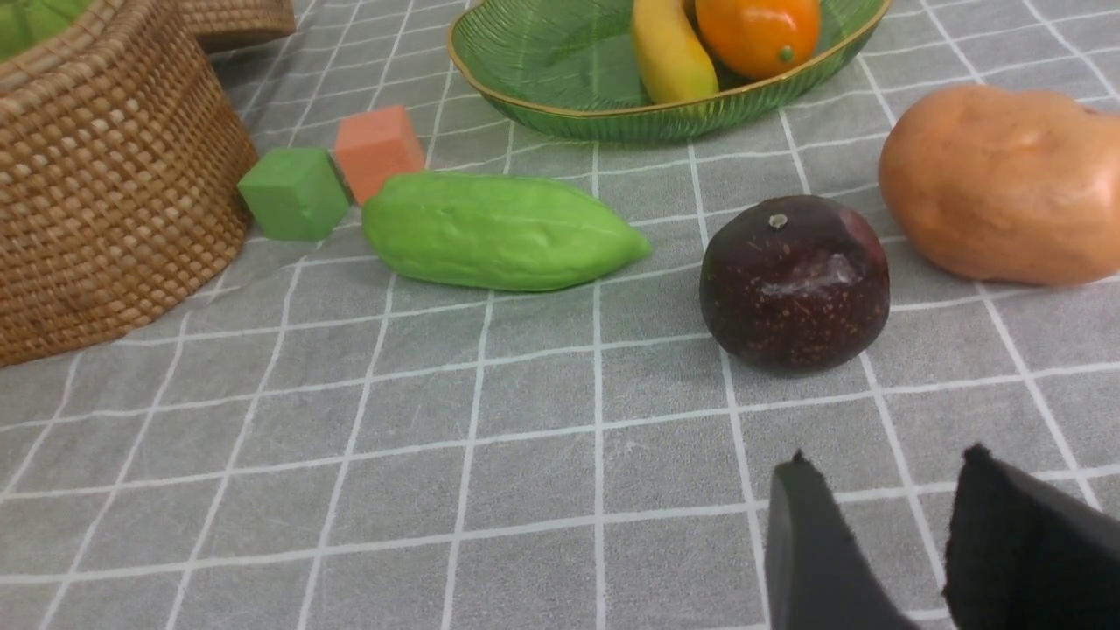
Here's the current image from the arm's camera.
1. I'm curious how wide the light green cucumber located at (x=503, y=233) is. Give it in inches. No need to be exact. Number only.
2
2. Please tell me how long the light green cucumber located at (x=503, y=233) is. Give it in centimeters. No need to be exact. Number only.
13
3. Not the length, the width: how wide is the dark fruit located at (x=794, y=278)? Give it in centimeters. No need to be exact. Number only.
6
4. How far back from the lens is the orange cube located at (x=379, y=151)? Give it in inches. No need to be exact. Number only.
16
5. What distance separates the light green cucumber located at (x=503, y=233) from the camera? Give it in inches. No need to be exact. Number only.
12
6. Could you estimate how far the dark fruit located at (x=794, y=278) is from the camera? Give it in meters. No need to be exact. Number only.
0.25
